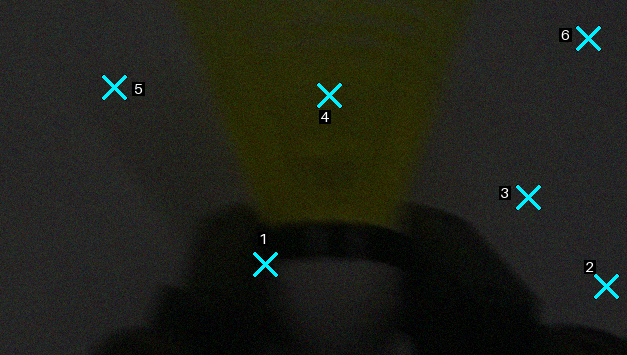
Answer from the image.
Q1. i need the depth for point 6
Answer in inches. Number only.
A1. 6.8

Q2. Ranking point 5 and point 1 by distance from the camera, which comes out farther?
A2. point 5

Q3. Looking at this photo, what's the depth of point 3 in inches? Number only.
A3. 5.5

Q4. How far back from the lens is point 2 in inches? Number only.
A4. 5.1

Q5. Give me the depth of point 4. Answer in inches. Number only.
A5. 3.4

